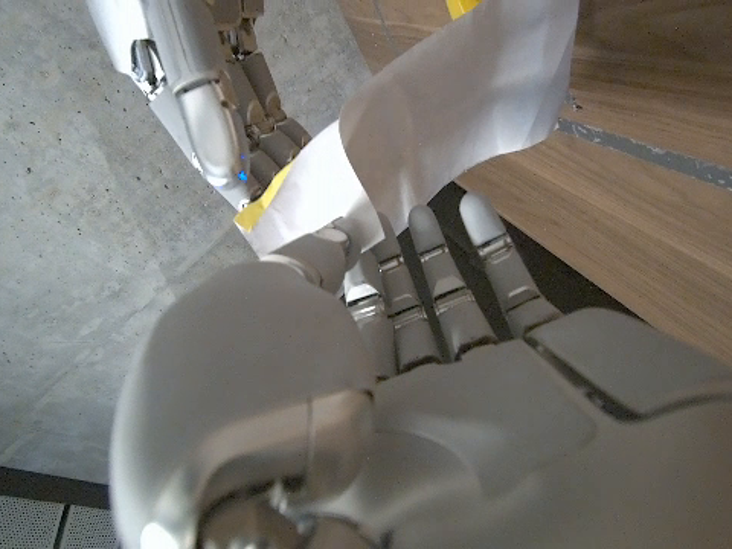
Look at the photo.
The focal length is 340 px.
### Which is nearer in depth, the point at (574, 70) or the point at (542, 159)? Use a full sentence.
Comparing how far the point at (574, 70) and the point at (542, 159) are from the camera, the nearer is the point at (574, 70).

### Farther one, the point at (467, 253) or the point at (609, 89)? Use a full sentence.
Between the point at (609, 89) and the point at (467, 253), the one that lies farther from the camera is the point at (467, 253).

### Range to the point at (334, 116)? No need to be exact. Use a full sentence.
From where the picture was taken, the point at (334, 116) is about 873 mm away.

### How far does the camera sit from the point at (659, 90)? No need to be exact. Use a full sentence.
Measured from the camera, the point at (659, 90) is 253 mm away.

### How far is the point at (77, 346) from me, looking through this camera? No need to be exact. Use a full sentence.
The image puts the point at (77, 346) at a depth of 937 mm.

